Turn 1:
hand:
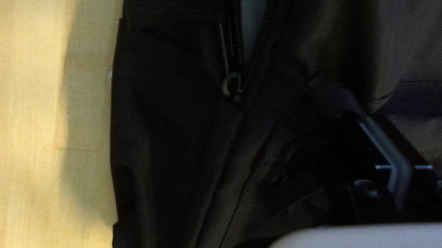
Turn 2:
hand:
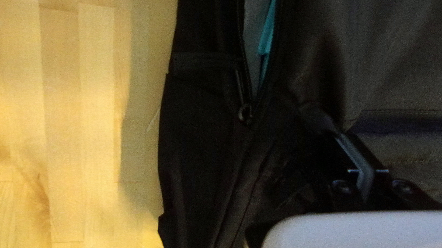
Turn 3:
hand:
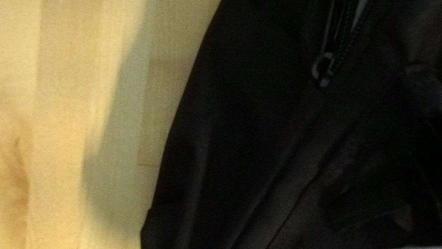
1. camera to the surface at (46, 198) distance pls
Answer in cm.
27.2 centimeters
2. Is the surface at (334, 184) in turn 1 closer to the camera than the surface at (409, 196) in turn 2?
no
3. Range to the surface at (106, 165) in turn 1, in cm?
27.2 centimeters
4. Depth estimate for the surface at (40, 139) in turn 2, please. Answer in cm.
25.4 centimeters
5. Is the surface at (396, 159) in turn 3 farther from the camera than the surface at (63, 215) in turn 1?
no
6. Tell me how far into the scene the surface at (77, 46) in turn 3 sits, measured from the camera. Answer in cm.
25.3 centimeters
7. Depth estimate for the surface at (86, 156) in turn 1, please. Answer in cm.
26.6 centimeters
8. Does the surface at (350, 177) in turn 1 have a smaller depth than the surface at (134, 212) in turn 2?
yes
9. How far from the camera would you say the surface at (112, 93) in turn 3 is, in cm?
26.2 centimeters
